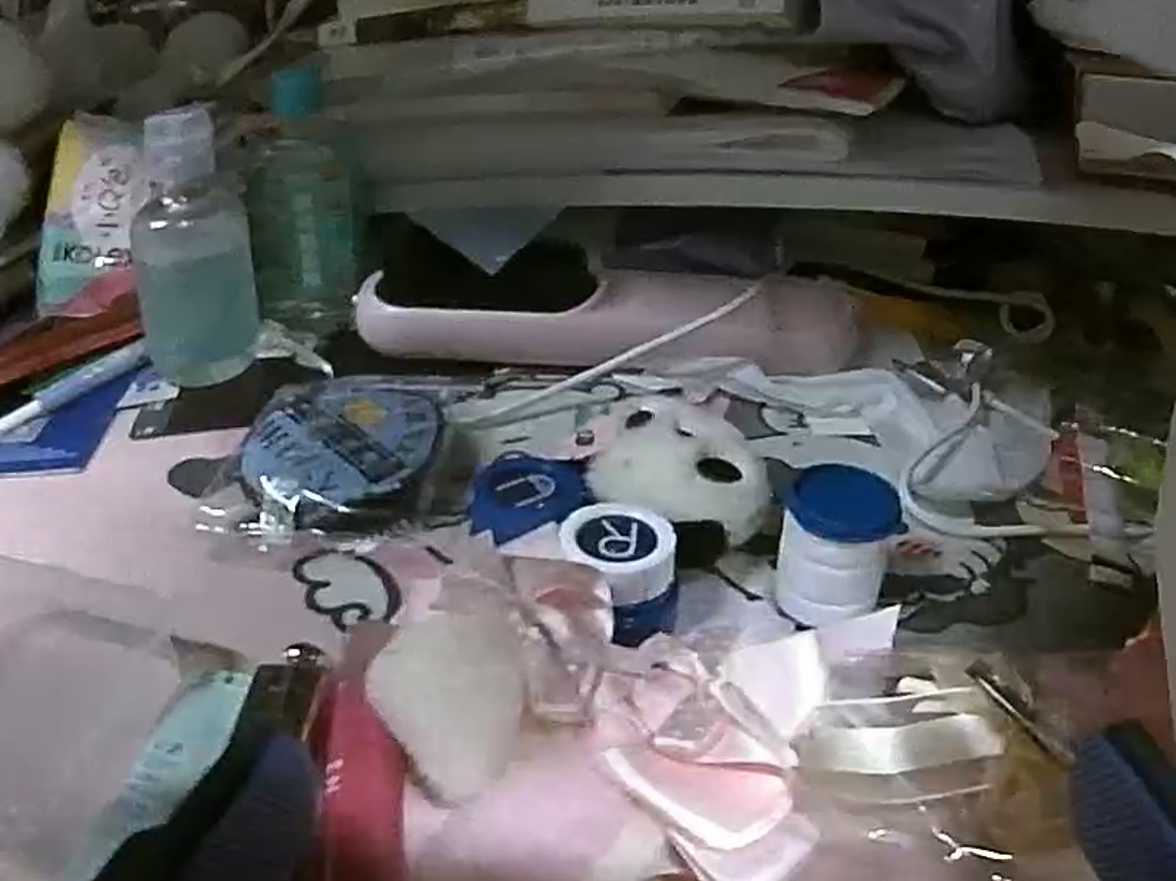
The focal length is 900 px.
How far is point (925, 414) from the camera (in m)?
0.32
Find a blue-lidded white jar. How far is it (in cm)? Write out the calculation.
Position in the image: (840, 523)
Edges: (780, 539), (889, 552)
Size in pixels = √((889 - 780)² + (552 - 539)²) = 110 px
Real size ≈ 2.8 cm
Distance from the camera = focal length × real size / size in pixels = 900 × 2.8 / 110 = 22.9 cm
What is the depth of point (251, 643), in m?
0.21
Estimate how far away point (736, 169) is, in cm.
33.6
